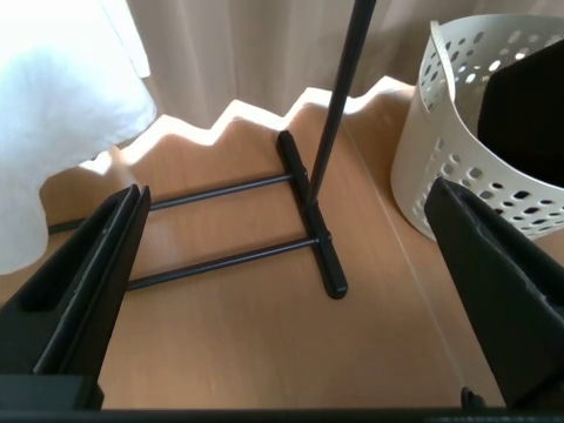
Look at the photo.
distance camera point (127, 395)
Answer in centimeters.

Roughly 67 cm.

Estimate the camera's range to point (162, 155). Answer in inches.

Roughly 36 in.

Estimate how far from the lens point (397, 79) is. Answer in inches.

Roughly 39 in.

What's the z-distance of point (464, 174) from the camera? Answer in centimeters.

Roughly 61 cm.

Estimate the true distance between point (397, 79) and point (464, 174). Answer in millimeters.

Roughly 469 mm.

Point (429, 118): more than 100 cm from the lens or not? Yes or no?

No.

